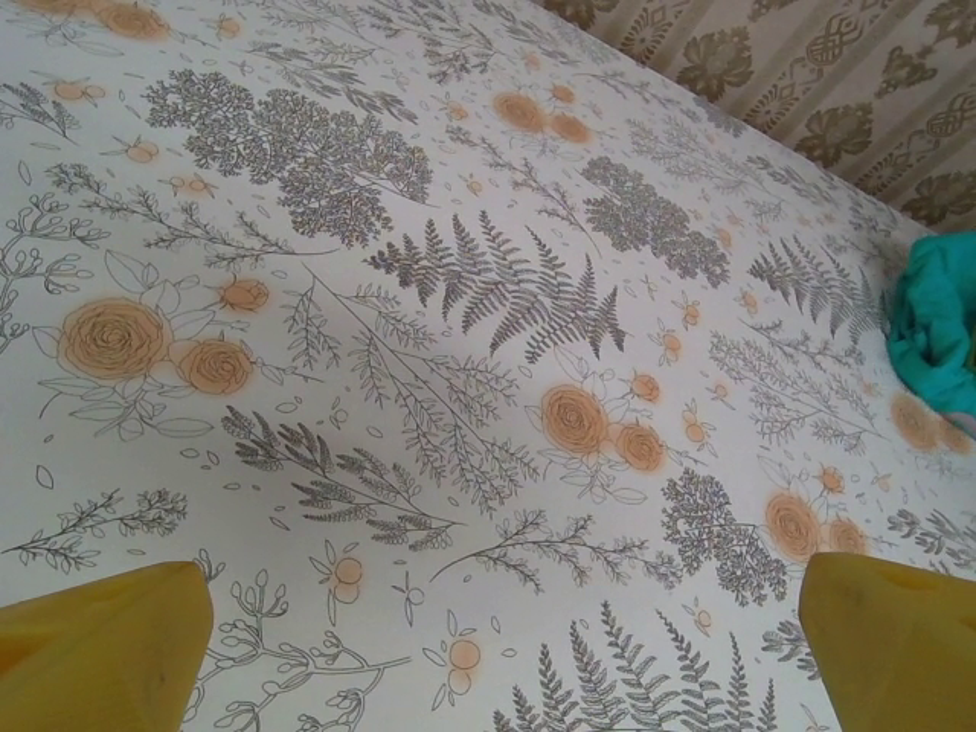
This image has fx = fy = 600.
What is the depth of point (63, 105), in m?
0.286
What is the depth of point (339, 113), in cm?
35.5
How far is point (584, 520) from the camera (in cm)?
28.9
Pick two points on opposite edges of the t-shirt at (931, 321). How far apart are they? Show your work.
Real size ≈ 13.7 cm
Edges: (931, 237), (931, 406)
Size in pixels = 406 − 237 = 169 px
